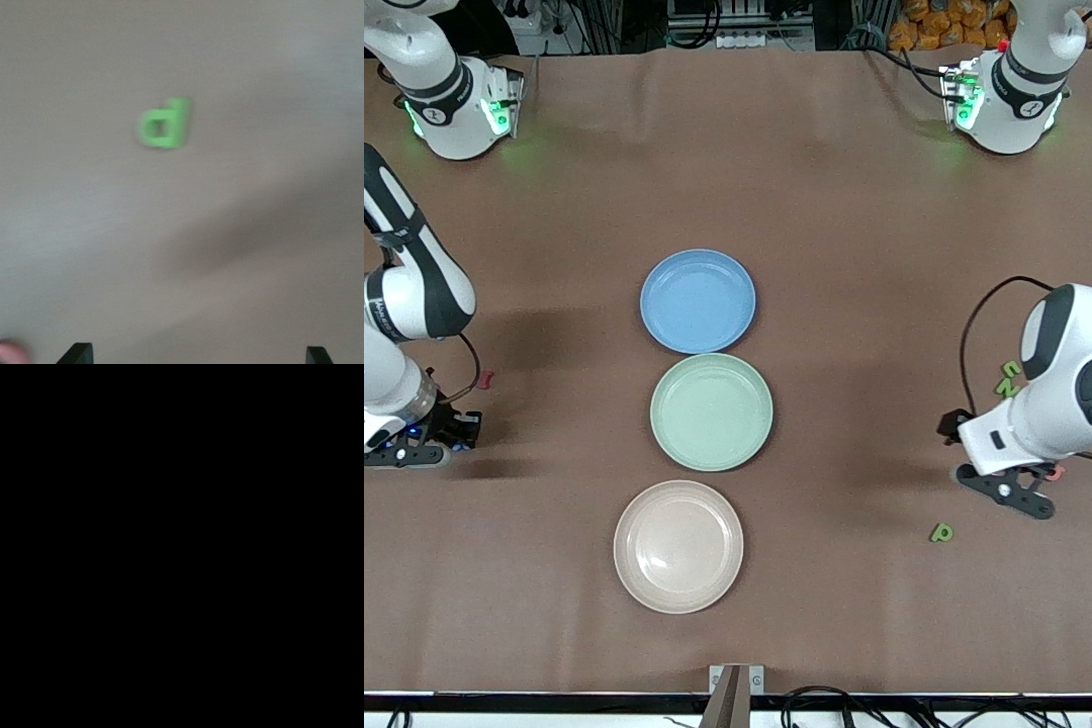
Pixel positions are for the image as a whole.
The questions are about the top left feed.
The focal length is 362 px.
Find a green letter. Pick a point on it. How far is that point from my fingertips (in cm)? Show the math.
Where the fingertips would meet: pixel (200, 363), depth ≈ 16.4 cm
Green letter: pixel (164, 124), depth ≈ 24.1 cm
Forward = object depth − fingertip depth = 24.1 − 16.4 = 7.7 cm
Right of the fingertips ≈ -2.9 cm
Down from the fingertips ≈ -13.1 cm
Straight-line distance = √(forward² + right² + down²) = √(7.7² + (-2.9)² + (-13.1)²) = 15.5 cm
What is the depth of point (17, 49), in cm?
23.3
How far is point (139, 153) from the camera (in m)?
0.245
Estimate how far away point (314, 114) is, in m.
0.243
